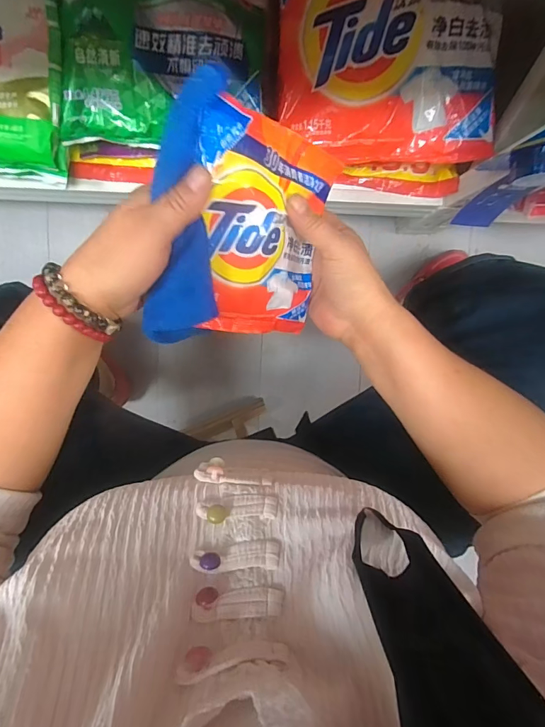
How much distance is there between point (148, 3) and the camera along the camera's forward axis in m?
0.431

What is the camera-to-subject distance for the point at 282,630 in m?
0.205

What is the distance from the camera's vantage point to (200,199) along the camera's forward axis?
0.864ft

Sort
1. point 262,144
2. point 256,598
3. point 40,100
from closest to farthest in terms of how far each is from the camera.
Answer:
1. point 256,598
2. point 262,144
3. point 40,100

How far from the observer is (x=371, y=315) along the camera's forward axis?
0.325m

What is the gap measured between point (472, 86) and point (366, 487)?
1.554 feet

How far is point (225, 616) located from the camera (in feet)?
0.690

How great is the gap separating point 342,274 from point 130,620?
0.880 ft

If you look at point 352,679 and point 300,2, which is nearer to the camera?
point 352,679

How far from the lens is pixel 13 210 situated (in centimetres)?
70.2

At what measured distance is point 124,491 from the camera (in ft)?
0.891

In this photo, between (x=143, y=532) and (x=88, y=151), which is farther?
(x=88, y=151)

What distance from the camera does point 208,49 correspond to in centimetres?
45.4

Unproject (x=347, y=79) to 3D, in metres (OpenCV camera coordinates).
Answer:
(0.086, -0.328, 0.468)

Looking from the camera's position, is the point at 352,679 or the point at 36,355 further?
the point at 36,355

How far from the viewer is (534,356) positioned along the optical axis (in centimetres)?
33.9

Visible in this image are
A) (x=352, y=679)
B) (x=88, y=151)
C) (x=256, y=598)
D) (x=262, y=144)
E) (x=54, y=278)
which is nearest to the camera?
(x=352, y=679)

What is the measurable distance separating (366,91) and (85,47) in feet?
1.039

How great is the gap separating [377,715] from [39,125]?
58.6 cm

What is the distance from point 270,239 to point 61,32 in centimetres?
37.6

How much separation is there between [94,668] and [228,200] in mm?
286

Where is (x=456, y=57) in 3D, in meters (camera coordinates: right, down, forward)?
(0.205, -0.340, 0.455)

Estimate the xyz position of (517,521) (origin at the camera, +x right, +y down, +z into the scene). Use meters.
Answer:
(0.175, 0.113, 0.290)
